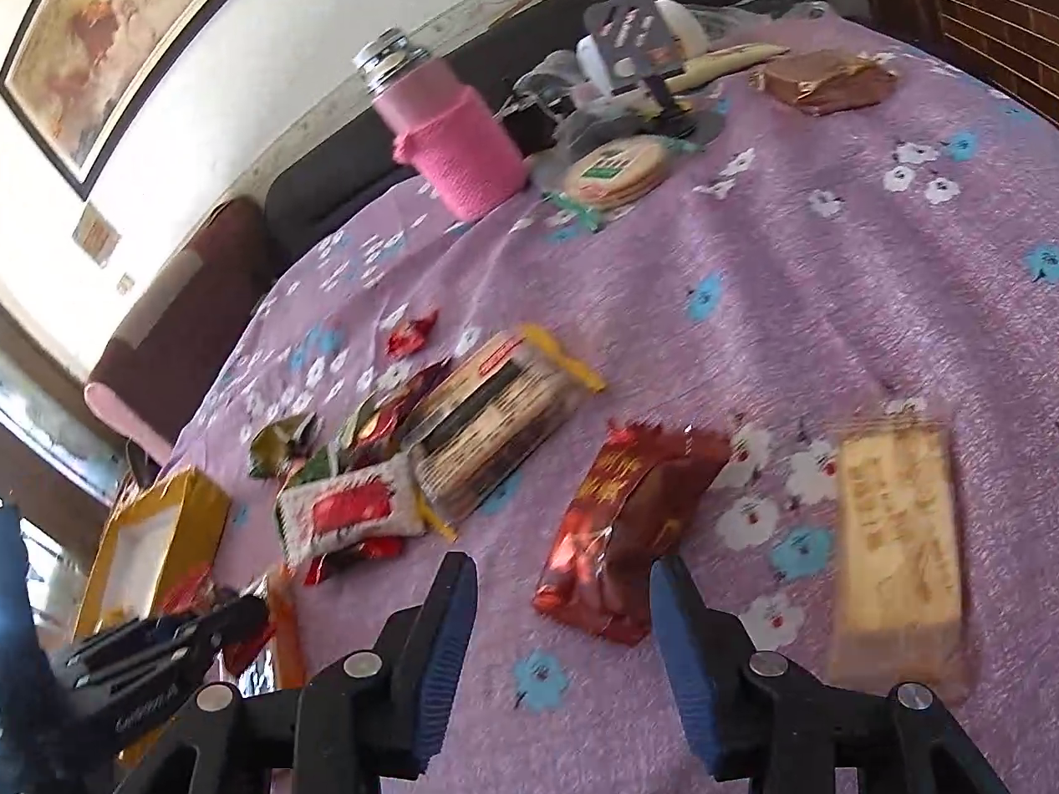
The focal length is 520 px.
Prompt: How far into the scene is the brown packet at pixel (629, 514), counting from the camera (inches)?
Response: Around 5.8 in.

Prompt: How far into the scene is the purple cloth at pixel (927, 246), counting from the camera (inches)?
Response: Around 6.8 in.

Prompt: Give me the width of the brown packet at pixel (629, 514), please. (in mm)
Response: 36 mm wide.

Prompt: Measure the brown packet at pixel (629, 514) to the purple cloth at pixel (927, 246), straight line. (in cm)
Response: I'd say 17.8 cm.

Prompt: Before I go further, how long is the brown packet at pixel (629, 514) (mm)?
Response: Looks like 69 mm.

